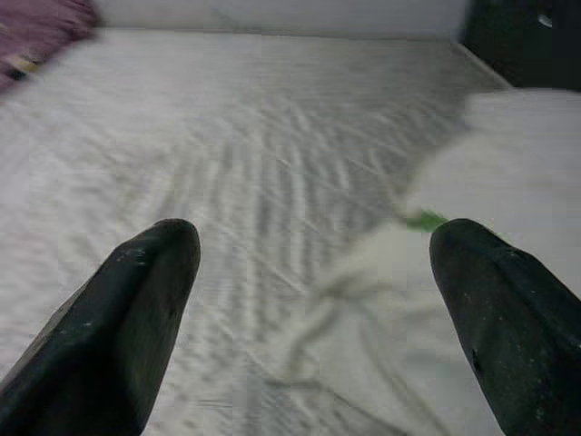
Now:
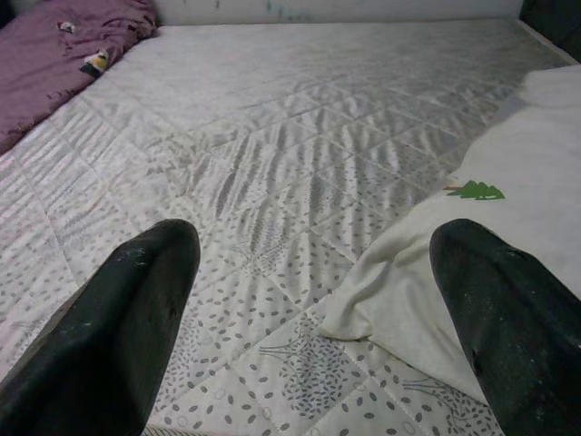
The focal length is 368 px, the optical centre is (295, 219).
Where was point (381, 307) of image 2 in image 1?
[331, 346]
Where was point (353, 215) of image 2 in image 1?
[302, 241]
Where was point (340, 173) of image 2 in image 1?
[289, 194]
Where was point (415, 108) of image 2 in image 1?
[364, 126]
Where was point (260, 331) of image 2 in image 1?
[198, 377]
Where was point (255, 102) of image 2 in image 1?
[200, 114]
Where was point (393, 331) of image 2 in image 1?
[343, 374]
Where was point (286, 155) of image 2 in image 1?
[230, 173]
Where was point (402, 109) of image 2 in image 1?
[352, 126]
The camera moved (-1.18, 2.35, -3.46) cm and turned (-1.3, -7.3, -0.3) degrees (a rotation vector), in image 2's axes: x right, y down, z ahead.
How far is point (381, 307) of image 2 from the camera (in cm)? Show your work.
In image 1: (331, 346)
Lens distortion: small
Corrected for the turn = (331, 346) rotated by (1.3, 7.3, 0.3) degrees = (378, 340)
Shift in y = 340 - 307 = 33 px
Pixels from centre = 340 - 219 = 121 px
Depth = (focal length * move down - pixels from centre * move ahead) / shift = (368 * 2.35 - 121 * (-3.46)) / 33 = (864.8 - (-418.66)) / 33 = 1283.46 / 33 = 38.9 cm
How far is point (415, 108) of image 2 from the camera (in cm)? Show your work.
In image 1: (364, 126)
Lens distortion: small
Corrected for the turn = (364, 126) rotated by (1.3, 7.3, 0.3) degrees = (415, 114)
Shift in y = 114 - 108 = 6 px, too small to triangulate
Estimated depth ≈ 79.2 cm
